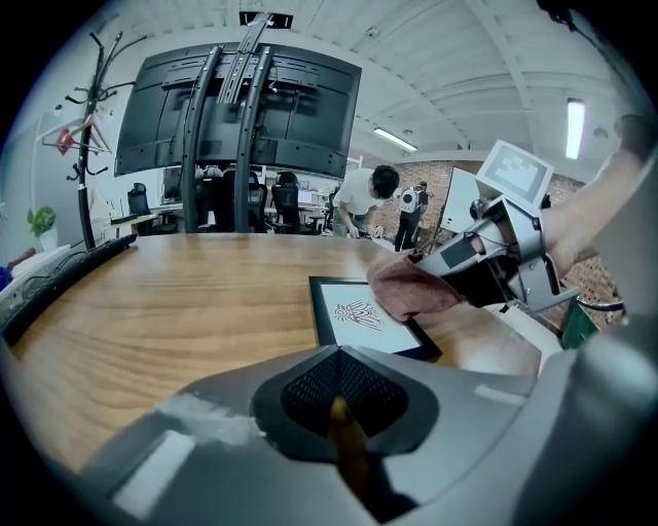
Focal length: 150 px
<question>Of point (277, 196) and point (281, 147), which sits deeper in the scene?</question>
<answer>point (277, 196)</answer>
<question>Could you figure out which of the point at (412, 289) and point (300, 159) is farther away?</question>
<answer>point (300, 159)</answer>
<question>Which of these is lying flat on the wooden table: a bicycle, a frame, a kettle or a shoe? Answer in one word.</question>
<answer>Frame</answer>
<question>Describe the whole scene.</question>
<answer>A hand-held device is holding a reddish-brown cloth against a black picture frame on a wooden table. Behind the table are a large dark screen seen from the back, a coat rack and some office chairs. Two people are standing further back in the room, near a brick wall.</answer>
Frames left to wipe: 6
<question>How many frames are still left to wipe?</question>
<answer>6 frames</answer>
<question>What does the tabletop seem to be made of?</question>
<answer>Light brown wood</answer>
